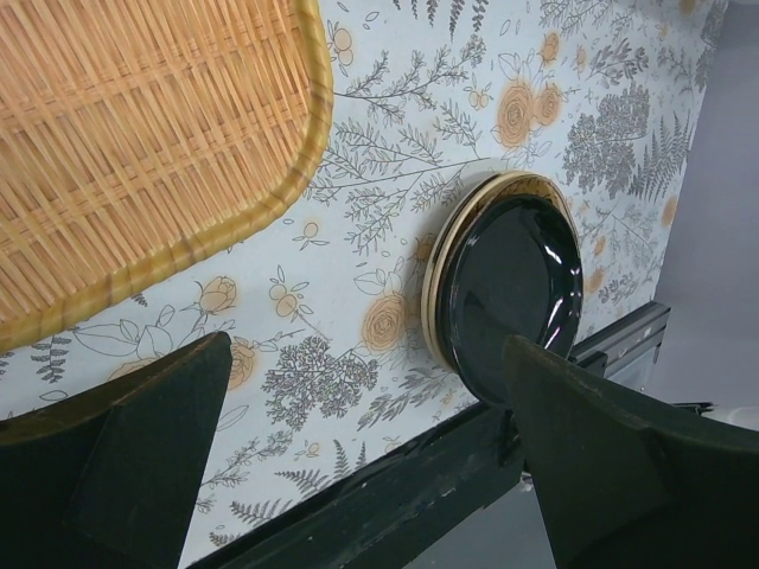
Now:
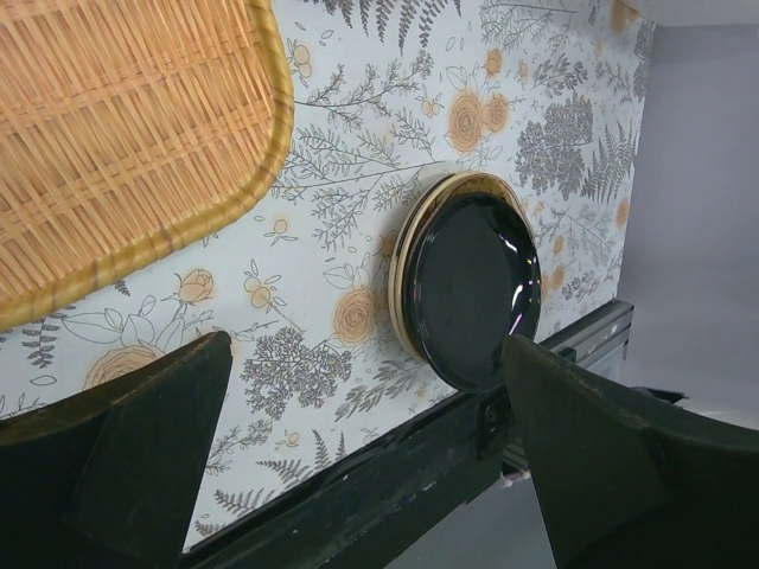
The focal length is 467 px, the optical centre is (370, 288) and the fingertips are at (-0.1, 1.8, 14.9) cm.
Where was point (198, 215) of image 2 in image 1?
[223, 223]
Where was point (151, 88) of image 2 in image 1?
[174, 79]
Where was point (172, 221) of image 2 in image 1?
[194, 229]
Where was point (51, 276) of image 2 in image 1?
[61, 292]
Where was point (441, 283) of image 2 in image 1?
[478, 290]
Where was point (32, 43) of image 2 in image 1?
[42, 27]
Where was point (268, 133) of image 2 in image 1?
[303, 131]
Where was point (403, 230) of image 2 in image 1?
[443, 234]
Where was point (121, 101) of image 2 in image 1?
[141, 94]
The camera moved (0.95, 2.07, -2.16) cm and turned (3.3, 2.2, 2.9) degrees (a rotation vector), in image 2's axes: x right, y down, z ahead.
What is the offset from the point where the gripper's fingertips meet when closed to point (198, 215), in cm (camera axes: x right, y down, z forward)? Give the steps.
In image 1: (223, 223)
Lens distortion: small
Without the rotation = (223, 223) rotated by (-3.3, -2.2, -2.9) degrees = (202, 258)
Shift in y = 258 − 215 = 43 px
Pixels from centre = 258 − 288 = -30 px
Depth = (focal length × move down − pixels from centre × move ahead) ÷ shift = (467 × 2.07 − (-30) × (-2.16)) ÷ 43 = (966.69 − 64.8) ÷ 43 = 901.89 ÷ 43 = 21.0 cm
Right of the camera = (x − centre x) × depth ÷ focal length = (198 − 370) × 21.0 ÷ 467 = -7.7 cm
Down from the camera = (y − centre y) × depth ÷ focal length = (215 − 288) × 21.0 ÷ 467 = -3.3 cm
From the fingertips = (right, down, depth) − fingertips = (-7.7, -3.3, 21.0) − (-0.1, 1.8, 14.9) = (-7.6, -5.1, 6.1) cm
Is that point where the fingertips would close? no
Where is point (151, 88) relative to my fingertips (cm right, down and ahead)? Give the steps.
In image 1: (174, 79)
Lens distortion: small
Without the rotation = (174, 79) rotated by (-3.3, -2.2, -2.9) degrees = (148, 118)
Shift in y = 118 − 88 = 30 px
Pixels from centre = 118 − 288 = -170 px
Depth = (focal length × move down − pixels from centre × move ahead) ÷ shift = (467 × 2.07 − (-170) × (-2.16)) ÷ 30 = (966.69 − 367.2) ÷ 30 = 599.49 ÷ 30 = 20.0 cm
Right of the camera ≈ -9.5 cm
Down from the camera ≈ -8.7 cm
From the fingertips = (right, down, depth) − fingertips = (-9.5, -8.7, 20.0) − (-0.1, 1.8, 14.9) = (-9.4, -10.5, 5.1) cm
Is that point where the fingertips would close? no
